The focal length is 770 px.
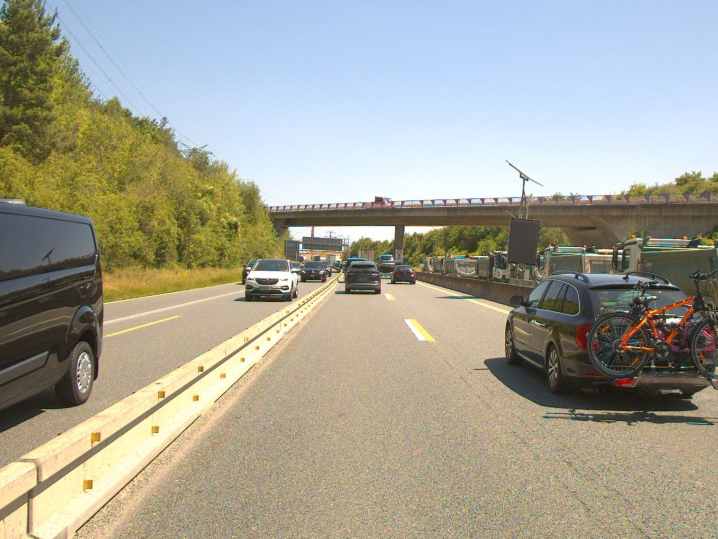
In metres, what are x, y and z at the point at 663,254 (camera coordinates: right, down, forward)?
(9.42, -0.44, 23.33)

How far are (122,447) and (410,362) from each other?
7167 mm

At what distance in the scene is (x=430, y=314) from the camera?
77.9ft

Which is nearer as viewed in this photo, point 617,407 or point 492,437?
point 492,437

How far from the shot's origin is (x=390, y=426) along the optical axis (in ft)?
24.0

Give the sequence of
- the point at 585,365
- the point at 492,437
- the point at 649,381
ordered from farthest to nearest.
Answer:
the point at 585,365 → the point at 649,381 → the point at 492,437

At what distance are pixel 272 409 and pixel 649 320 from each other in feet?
12.9

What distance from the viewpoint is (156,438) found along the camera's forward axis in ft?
19.9

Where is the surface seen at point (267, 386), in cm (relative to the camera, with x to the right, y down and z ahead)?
(-113, 139, 959)

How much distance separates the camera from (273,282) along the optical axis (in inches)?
1214

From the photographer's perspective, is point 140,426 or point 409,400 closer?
point 140,426

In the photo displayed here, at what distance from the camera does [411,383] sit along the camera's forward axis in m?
9.92

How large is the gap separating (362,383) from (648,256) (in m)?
17.7

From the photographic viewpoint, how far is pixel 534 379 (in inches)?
406

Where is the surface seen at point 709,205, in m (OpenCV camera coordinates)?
(34.37, -5.97, 73.70)

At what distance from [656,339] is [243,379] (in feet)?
17.0

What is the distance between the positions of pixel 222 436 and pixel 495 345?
29.3 ft

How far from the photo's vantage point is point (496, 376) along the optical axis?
10384 mm

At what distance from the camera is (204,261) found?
64.4m

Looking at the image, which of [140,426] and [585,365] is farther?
[585,365]

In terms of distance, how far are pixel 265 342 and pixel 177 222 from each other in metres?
45.1

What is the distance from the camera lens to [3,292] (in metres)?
5.97

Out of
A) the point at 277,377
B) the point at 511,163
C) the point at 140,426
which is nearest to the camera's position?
the point at 140,426
